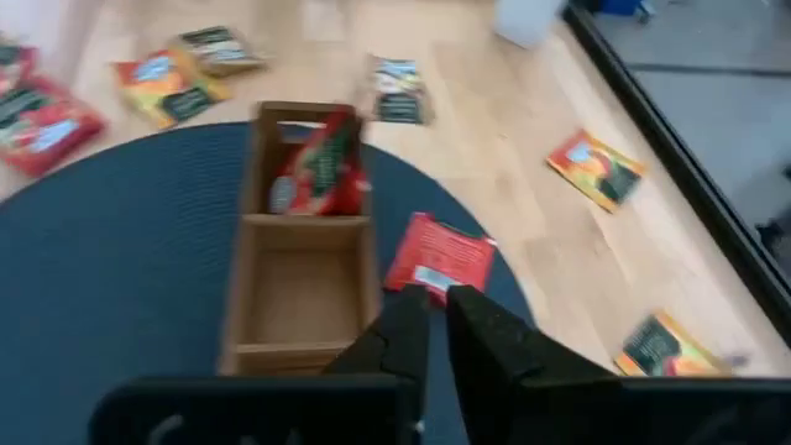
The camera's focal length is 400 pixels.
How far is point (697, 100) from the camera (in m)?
2.02
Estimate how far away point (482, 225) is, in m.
0.32
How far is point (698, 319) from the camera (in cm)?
30.8
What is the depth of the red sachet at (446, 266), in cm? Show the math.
Actual span ≈ 6.7 cm
Endpoints: (399, 248), (485, 281)
Apparent span = √((485 - 399)² + (281 - 248)²) = 92 px
Distance = focal length · actual span / apparent span = 400 · 6.7 / 92 = 29.1 cm
